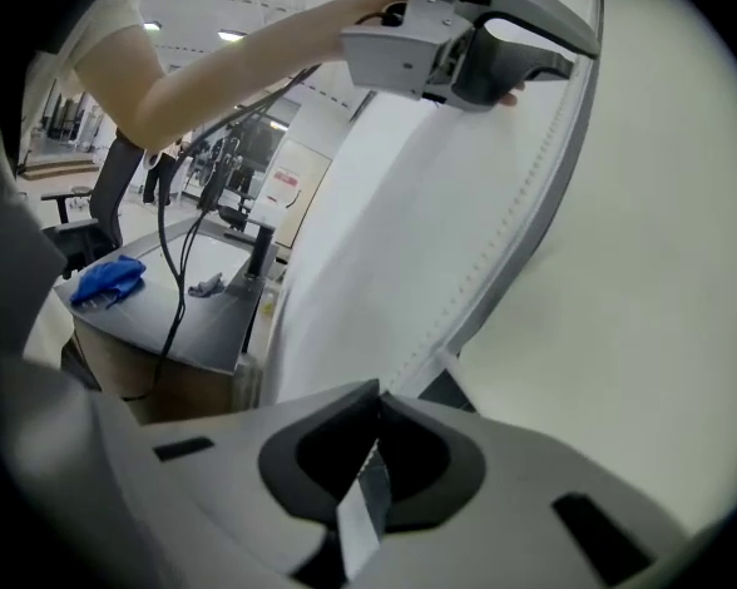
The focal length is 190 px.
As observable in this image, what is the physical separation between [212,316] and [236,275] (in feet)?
0.699

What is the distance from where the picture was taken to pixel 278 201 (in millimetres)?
1331

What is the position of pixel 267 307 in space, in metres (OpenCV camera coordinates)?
(-0.872, 0.116, 1.536)

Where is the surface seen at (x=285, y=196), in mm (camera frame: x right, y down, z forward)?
(-665, -771, 1329)

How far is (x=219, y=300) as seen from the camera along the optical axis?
0.424 m

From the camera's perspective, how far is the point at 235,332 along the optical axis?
372 millimetres

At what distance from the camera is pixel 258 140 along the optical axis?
2.646 metres

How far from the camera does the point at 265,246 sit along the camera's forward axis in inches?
21.09

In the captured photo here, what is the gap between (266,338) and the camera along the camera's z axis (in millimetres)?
1279

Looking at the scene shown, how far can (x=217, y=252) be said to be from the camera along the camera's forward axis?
65.9 cm

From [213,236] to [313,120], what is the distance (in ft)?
11.504

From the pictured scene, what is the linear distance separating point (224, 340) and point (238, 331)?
4.1 cm

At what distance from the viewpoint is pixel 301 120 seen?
256.6 centimetres

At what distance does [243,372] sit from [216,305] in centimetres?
79.0
